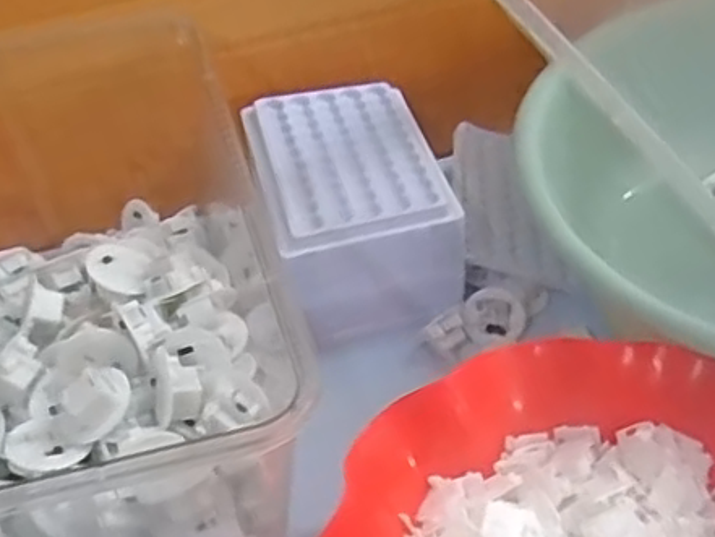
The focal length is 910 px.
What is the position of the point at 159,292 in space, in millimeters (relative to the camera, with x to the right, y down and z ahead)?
(-88, 11, 406)

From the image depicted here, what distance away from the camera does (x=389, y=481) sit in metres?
0.380

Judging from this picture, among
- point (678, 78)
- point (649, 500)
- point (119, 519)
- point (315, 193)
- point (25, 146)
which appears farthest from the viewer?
point (678, 78)

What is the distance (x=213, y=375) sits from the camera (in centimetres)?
37.2

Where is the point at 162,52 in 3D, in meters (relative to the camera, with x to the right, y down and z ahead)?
(-0.113, -0.125, 0.527)

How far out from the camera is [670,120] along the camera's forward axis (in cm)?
61.7

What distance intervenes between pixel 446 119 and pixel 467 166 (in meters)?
0.051

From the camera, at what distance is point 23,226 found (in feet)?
1.903

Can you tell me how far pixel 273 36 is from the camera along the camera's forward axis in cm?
54.7

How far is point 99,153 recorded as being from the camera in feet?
1.845

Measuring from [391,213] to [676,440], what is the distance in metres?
0.175

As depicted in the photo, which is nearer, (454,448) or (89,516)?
(89,516)

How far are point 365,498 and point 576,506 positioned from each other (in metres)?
0.089

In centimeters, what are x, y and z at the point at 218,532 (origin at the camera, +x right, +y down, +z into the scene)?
(-5.5, 10.4, 35.7)

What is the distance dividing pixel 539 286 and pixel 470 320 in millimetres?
44

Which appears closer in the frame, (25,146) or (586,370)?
(586,370)

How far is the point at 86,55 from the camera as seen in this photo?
52.0 centimetres

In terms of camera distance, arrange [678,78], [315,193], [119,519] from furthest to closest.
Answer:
[678,78] → [315,193] → [119,519]

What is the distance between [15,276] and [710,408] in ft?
1.091

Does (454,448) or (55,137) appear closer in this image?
(454,448)

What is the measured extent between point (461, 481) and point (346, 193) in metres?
0.163

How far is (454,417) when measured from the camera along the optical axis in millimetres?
402

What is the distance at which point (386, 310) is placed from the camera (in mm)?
489
